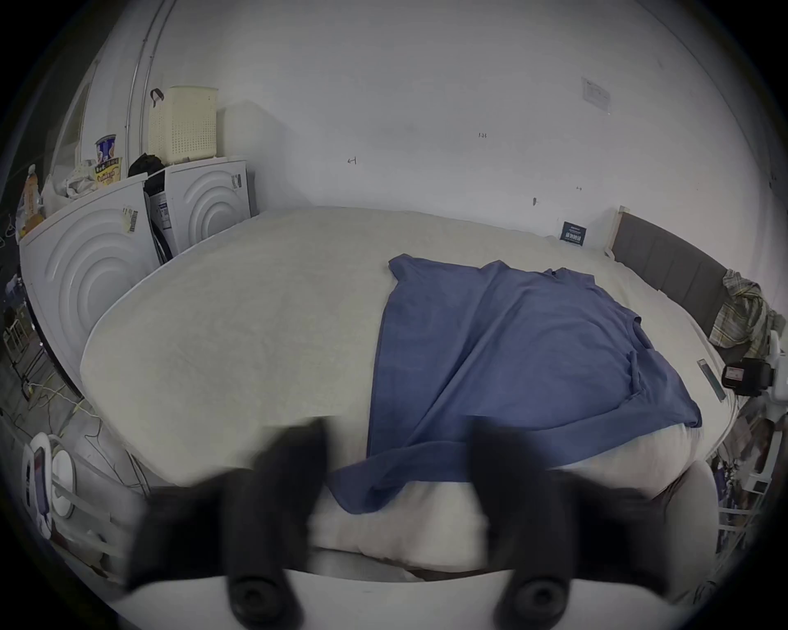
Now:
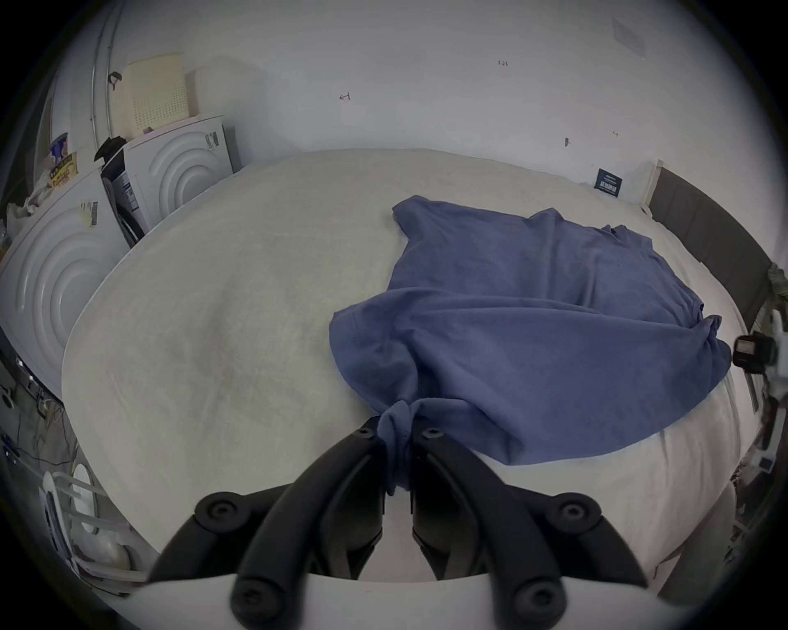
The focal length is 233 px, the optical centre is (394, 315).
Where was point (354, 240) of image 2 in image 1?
[364, 280]
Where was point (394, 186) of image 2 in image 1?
[389, 245]
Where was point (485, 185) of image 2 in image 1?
[456, 244]
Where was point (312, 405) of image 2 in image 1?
[344, 356]
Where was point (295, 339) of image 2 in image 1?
[332, 327]
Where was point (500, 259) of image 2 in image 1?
[452, 293]
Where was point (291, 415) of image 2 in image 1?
[331, 360]
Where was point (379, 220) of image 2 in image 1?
[378, 268]
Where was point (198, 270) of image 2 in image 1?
[251, 287]
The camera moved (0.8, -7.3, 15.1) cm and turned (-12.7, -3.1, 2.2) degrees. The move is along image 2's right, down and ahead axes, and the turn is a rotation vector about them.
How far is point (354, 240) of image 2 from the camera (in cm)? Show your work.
Match in image 1: (364, 280)
Lens distortion: small
Without the rotation = (364, 280) rotated by (12.7, 3.1, -2.2) degrees = (373, 226)
Disparity in x = 373 - 354 = 19 px
Pixels from centre = 373 - 394 = -21 px
Depth = (focal length · move right - pixels from centre · move ahead) / disparity = (233 · 0.8 - (-21) · 15.1) / 19 = (186.4 - (-317.1)) / 19 = 503.5 / 19 = 26.5 cm
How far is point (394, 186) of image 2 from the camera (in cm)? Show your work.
Match in image 1: (389, 245)
Lens distortion: too large to triangulate
Estimated depth ≈ 39.3 cm
